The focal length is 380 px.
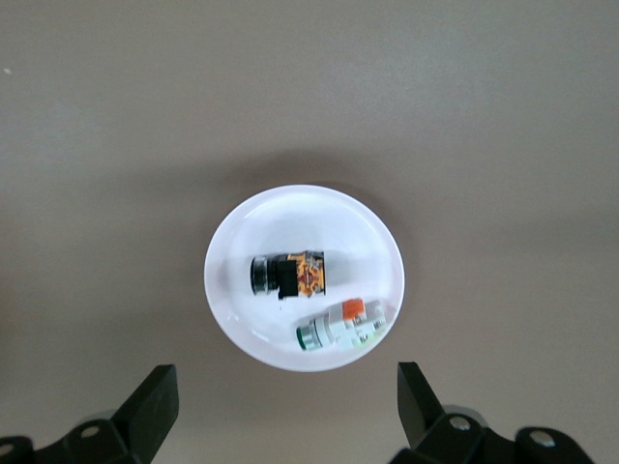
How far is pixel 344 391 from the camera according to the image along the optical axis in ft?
1.30

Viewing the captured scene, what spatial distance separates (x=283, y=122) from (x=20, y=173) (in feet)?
0.84

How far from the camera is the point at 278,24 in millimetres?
303

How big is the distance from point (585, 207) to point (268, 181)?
284 millimetres

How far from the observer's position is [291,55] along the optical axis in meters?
0.31

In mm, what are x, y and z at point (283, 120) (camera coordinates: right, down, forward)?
(-24, -98, 324)

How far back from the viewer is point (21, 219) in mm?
362

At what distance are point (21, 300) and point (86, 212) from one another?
12.9cm

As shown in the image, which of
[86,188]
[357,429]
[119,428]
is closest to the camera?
[119,428]

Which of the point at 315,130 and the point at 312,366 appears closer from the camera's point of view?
the point at 315,130

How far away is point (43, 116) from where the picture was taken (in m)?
0.33

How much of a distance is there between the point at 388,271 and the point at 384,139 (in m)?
0.12

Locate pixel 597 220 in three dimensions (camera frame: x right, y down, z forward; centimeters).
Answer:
(25.6, -1.1, 33.2)

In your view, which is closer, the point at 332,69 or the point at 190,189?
the point at 332,69

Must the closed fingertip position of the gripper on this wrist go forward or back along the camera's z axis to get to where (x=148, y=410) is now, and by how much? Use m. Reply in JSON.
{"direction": "back", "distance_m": 0.041}

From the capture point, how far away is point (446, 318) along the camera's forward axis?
0.37m

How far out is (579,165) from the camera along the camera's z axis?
32.0cm

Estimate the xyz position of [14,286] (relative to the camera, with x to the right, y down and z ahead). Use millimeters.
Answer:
(-308, 55, 383)

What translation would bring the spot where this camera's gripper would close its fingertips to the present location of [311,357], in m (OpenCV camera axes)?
(0.011, 0.063, 0.207)

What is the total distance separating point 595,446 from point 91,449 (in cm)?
49.9

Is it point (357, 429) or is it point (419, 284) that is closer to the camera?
point (419, 284)

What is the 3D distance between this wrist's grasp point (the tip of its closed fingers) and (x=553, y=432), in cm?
10.1

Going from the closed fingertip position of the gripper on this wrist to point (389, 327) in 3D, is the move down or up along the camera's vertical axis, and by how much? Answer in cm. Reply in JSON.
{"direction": "down", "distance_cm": 2.7}

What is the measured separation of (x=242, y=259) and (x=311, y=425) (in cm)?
20.6

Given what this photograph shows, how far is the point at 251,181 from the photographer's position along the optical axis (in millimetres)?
341

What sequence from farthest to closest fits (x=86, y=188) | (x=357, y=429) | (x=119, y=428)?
1. (x=357, y=429)
2. (x=86, y=188)
3. (x=119, y=428)

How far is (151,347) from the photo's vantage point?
1.293 ft
